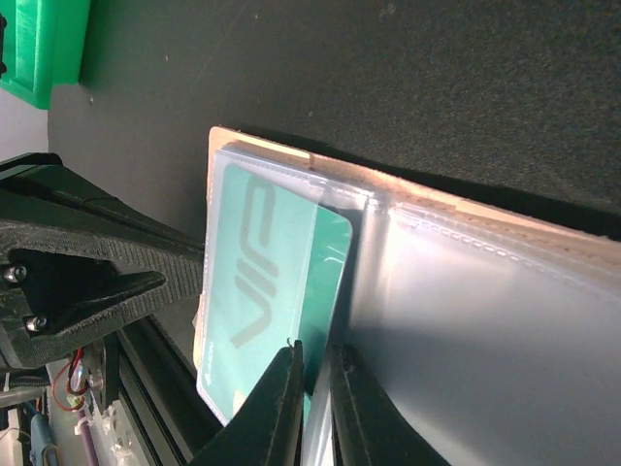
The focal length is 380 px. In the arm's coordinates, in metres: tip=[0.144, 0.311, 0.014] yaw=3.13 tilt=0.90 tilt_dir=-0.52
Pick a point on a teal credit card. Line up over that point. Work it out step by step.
Teal credit card: pixel (273, 282)
Going straight down, the gripper lands at: (321, 364)
Error right in the image ≈ -0.019 m
Error up in the image ≈ 0.019 m
Image right, in the arm's axes = (cos(yaw), sin(yaw)) = (cos(3.13), sin(3.13)) = (-1.000, 0.012)
Image up, in the arm's axes = (-sin(yaw), cos(yaw)) = (-0.012, -1.000)
Move = error right × image right + error up × image up = -0.019 × (-1.000, 0.012) + 0.019 × (-0.012, -1.000) = (0.019, -0.019) m
Target = tip + move = (0.144, 0.311) + (0.019, -0.019) = (0.163, 0.292) m
Length of the move = √(0.019² + (-0.019)²) = 0.027 m
Lined up already (within 0.02 m)? 0.027 ≥ 0.02, so no
